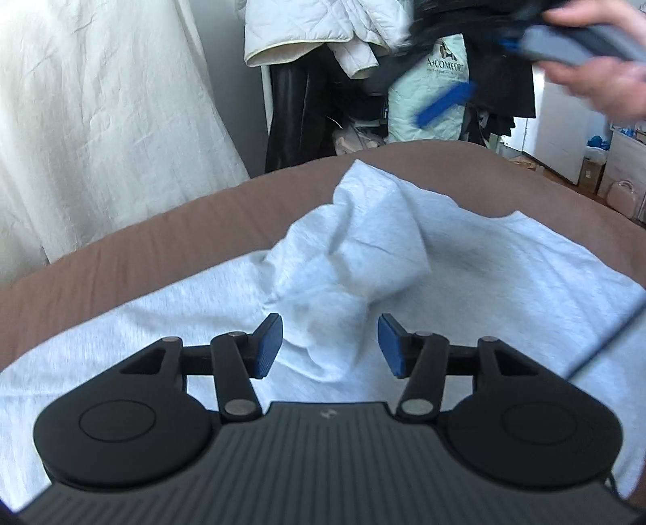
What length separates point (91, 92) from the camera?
1.170ft

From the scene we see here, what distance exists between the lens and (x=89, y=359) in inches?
6.95

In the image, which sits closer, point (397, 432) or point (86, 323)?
point (397, 432)

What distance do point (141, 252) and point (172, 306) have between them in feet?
0.376

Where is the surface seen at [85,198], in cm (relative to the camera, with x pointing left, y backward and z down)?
(44.6, -41.9, -11.1)

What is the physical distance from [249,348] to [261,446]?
5.7 centimetres

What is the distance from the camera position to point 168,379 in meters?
0.071

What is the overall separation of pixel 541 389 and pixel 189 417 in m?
0.085

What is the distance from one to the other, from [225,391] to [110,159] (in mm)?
554

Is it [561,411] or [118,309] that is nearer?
[561,411]

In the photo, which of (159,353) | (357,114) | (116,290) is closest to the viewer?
(159,353)

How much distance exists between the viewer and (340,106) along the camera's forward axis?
0.837 meters

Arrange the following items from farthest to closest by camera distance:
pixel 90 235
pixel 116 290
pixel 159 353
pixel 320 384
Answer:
pixel 90 235 → pixel 116 290 → pixel 320 384 → pixel 159 353

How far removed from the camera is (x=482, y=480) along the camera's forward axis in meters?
0.037

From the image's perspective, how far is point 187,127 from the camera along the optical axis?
1.591ft

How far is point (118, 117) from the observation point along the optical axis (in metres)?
0.405

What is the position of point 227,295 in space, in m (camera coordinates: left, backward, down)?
(0.079, -0.229, 0.029)

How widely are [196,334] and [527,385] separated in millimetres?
203

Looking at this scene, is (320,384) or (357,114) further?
(357,114)

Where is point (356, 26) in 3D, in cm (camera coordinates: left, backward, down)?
(-6.7, -54.5, -53.2)

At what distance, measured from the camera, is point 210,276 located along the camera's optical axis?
245mm

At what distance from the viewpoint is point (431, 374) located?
3.02 inches

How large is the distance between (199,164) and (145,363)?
1.702ft
